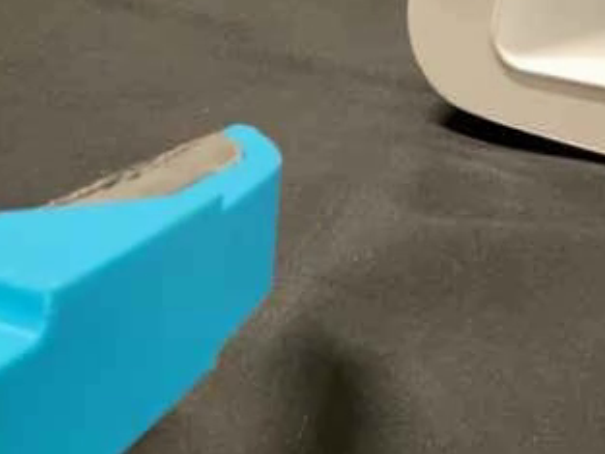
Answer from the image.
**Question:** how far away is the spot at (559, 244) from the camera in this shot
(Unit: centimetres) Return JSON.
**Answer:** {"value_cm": 25.9}

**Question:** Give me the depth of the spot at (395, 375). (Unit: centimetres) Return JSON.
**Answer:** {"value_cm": 22.0}

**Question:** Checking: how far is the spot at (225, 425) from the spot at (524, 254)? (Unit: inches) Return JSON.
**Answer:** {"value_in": 4.2}

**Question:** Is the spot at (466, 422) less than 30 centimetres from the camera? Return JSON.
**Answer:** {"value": true}

